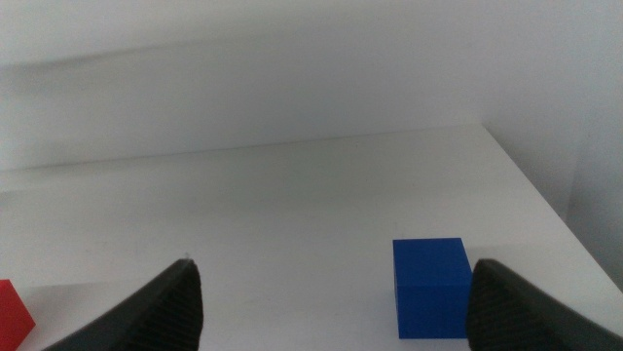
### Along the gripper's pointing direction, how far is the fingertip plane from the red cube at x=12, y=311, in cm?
Around 18.4 cm forward.

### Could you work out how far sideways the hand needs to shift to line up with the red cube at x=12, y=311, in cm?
24.1 cm to the left, approximately.

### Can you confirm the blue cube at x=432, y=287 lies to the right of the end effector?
yep

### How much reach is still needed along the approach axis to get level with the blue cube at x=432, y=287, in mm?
Estimated 145 mm.

